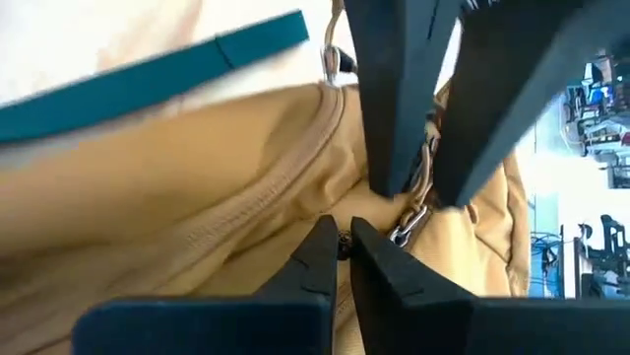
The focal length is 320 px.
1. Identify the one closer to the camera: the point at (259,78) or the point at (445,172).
Closer: the point at (445,172)
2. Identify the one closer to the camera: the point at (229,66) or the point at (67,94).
Closer: the point at (67,94)
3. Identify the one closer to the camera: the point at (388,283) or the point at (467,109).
Closer: the point at (388,283)
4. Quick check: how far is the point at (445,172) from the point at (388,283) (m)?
Just about 0.058 meters.
